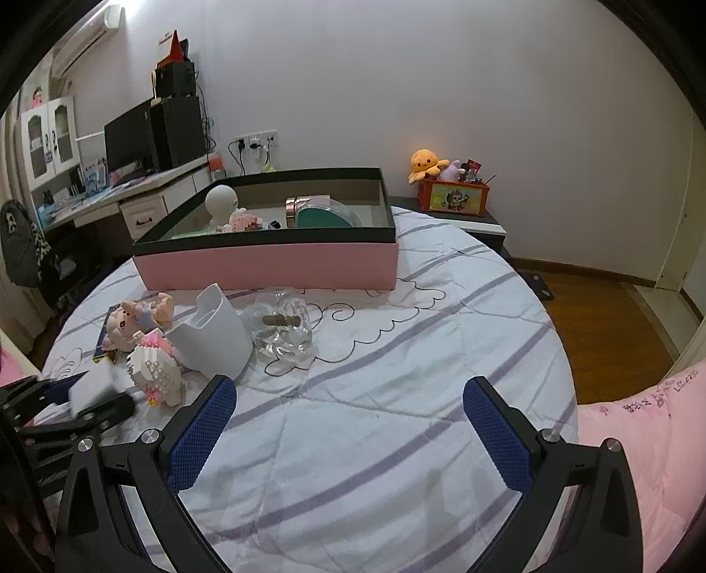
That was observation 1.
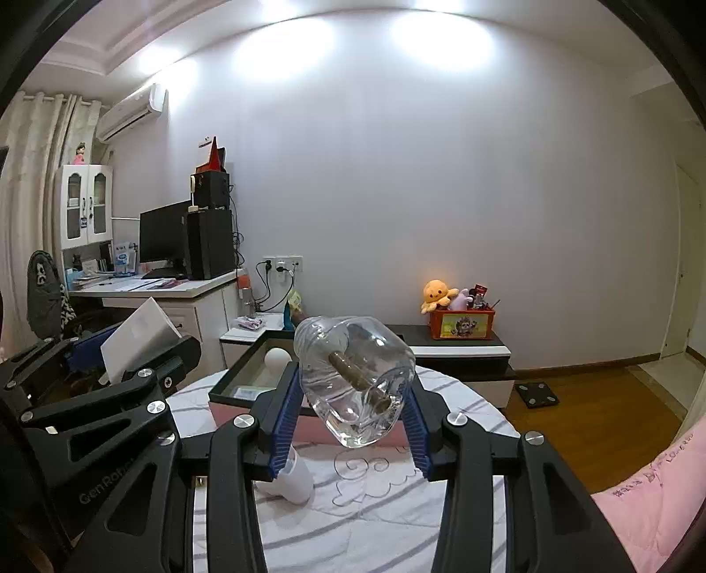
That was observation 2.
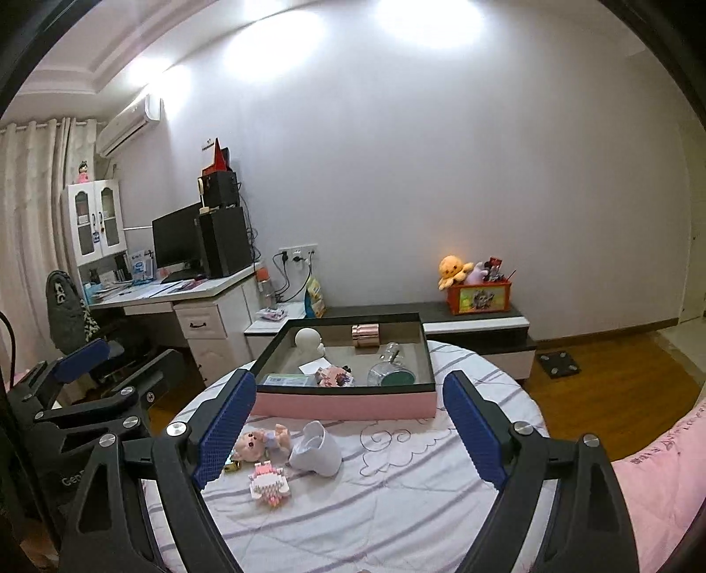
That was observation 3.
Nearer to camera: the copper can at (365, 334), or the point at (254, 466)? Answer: the point at (254, 466)
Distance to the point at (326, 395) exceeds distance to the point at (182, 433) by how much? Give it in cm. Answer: 27.0 cm
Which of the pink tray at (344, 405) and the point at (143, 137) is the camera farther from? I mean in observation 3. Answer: the point at (143, 137)
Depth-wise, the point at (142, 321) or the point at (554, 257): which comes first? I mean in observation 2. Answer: the point at (142, 321)
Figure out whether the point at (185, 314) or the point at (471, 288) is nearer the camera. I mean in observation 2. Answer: the point at (185, 314)
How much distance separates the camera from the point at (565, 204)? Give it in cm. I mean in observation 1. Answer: 117.5 cm
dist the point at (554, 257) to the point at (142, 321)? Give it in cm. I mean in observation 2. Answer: 179.7 cm
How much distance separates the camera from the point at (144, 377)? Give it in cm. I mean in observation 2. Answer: 8.6 cm
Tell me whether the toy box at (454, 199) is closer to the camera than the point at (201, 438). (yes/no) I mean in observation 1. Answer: no
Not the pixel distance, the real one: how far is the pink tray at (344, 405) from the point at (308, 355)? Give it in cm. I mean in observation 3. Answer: 15.4 cm
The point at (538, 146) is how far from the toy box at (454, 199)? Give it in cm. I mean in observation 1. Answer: 66.3 cm
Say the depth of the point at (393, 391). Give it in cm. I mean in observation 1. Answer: 15.3 cm
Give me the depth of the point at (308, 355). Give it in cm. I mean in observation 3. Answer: 46.9 cm
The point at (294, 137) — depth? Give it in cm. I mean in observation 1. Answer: 115.5 cm
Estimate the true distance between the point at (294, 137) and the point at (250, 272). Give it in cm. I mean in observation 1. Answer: 123.1 cm
